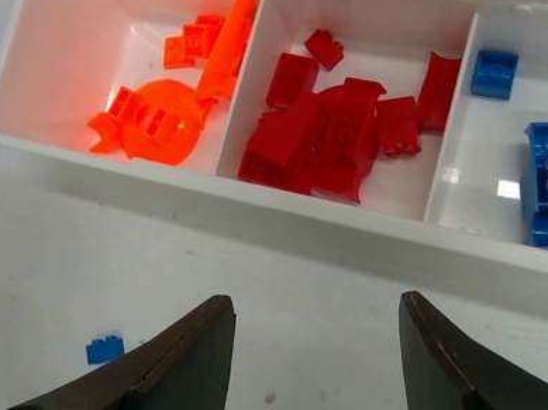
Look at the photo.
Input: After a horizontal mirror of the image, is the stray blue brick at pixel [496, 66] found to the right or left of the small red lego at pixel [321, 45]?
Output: left
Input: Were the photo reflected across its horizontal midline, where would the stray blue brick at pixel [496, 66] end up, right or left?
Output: right
